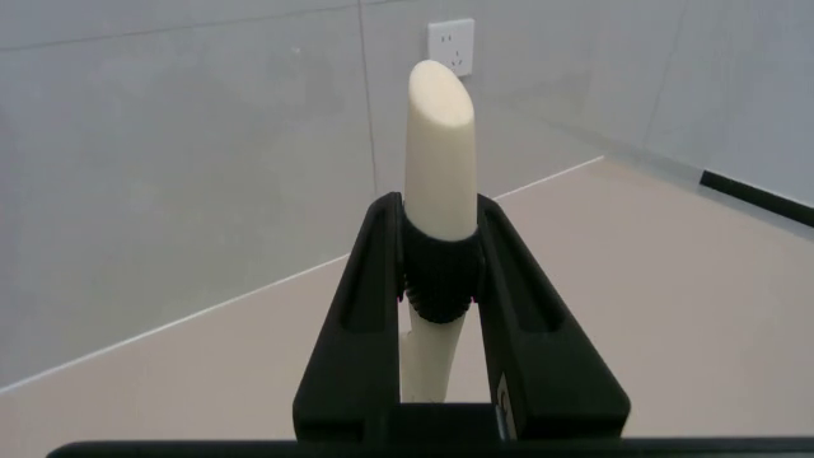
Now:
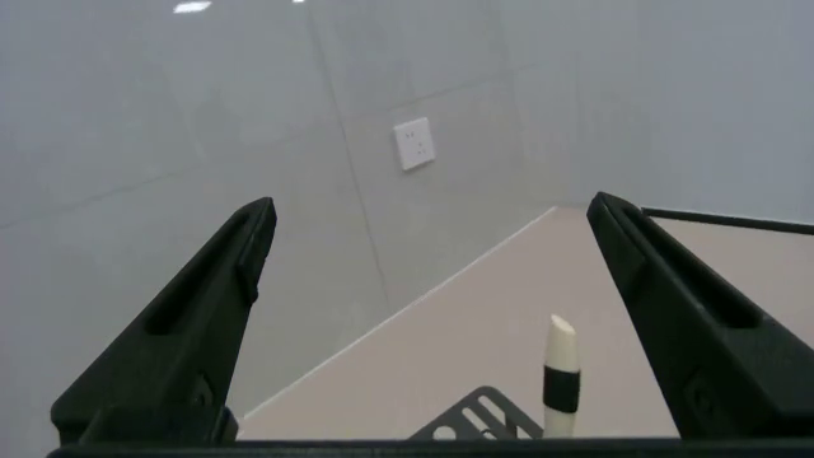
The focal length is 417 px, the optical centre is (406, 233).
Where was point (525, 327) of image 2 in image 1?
hidden
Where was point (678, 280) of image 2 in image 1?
on the gripper
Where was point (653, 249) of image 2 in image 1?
on the gripper
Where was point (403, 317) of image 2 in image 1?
hidden
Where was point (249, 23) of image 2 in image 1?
out of view
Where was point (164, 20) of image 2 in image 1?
out of view
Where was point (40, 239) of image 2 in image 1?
out of view
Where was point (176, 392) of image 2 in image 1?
on the gripper
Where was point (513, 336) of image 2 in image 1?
hidden
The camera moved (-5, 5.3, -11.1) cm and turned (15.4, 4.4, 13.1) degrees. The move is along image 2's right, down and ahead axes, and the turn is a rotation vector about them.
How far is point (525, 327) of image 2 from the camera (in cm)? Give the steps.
Match in image 1: hidden, so can't triangulate
Depth by eye ≈ 74.5 cm
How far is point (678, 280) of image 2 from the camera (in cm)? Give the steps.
Match in image 1: it moves with the camera, so can't triangulate
Depth by eye ≈ 9.0 cm
